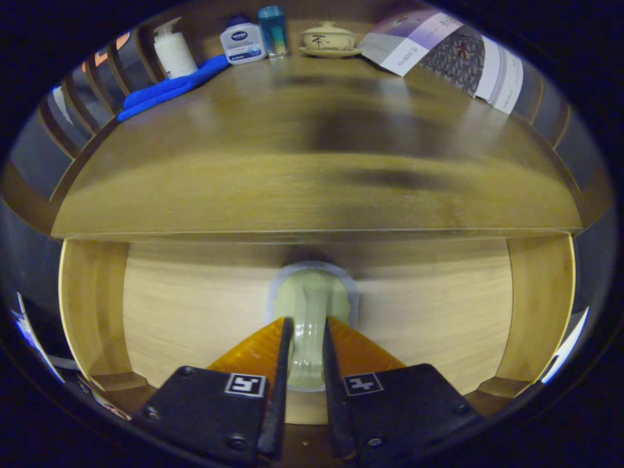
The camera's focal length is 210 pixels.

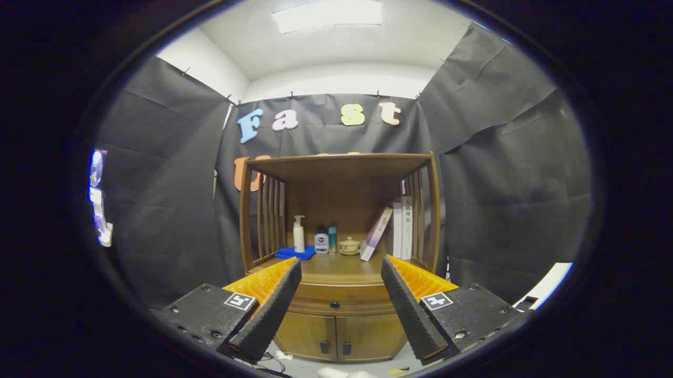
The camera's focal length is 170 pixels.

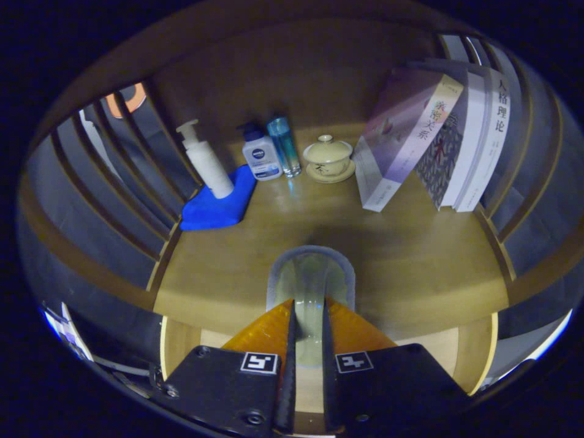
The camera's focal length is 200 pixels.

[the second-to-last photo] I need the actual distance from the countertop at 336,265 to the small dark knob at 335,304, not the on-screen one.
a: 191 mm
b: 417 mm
a
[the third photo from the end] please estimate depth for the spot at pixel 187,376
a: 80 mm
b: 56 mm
b
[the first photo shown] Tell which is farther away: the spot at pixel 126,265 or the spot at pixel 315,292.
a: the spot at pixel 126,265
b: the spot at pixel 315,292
a
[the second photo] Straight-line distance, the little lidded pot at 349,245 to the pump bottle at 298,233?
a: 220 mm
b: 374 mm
a
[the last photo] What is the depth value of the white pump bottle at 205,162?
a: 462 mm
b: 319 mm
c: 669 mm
b
